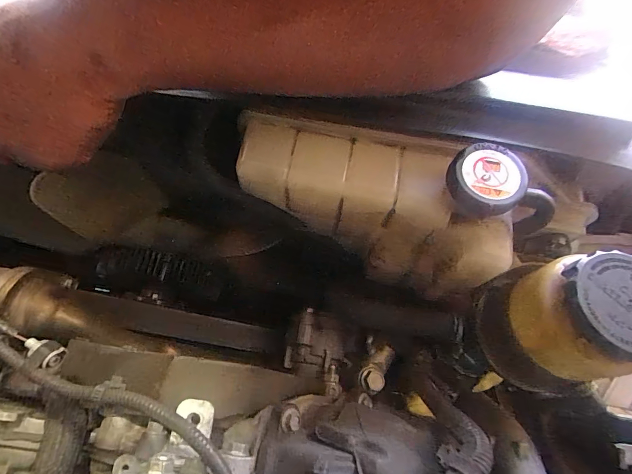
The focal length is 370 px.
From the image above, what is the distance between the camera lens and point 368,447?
9.61 inches

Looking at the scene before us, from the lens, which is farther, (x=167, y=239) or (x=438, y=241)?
(x=167, y=239)

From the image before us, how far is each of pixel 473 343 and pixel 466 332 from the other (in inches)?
0.44

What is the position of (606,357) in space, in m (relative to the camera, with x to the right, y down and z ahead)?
(0.174, 0.072, 0.222)

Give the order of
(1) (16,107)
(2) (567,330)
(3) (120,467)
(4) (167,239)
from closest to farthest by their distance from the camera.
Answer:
(1) (16,107) < (2) (567,330) < (3) (120,467) < (4) (167,239)

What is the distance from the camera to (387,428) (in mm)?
266

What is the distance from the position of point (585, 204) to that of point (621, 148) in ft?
0.177

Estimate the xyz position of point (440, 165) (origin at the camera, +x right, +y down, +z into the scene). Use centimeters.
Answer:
(8.7, -5.0, 25.9)

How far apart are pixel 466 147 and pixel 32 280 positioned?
0.374 m

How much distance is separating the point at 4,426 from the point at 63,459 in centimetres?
6.4

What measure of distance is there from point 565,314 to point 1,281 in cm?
42.9

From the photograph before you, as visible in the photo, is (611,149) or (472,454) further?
(611,149)

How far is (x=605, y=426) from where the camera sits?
0.371 m

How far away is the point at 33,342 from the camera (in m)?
0.236

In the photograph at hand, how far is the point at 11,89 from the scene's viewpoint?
204 mm

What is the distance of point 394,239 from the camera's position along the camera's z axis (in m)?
0.312

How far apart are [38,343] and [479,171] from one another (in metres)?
0.303

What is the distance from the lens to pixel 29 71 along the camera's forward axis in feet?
0.657

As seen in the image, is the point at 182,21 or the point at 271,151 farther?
the point at 271,151

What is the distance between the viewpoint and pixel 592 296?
0.725ft

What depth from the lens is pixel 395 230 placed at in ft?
0.997

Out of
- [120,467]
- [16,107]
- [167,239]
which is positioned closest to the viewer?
[16,107]

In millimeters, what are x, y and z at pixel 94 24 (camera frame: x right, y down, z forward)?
(-119, -114, 199)
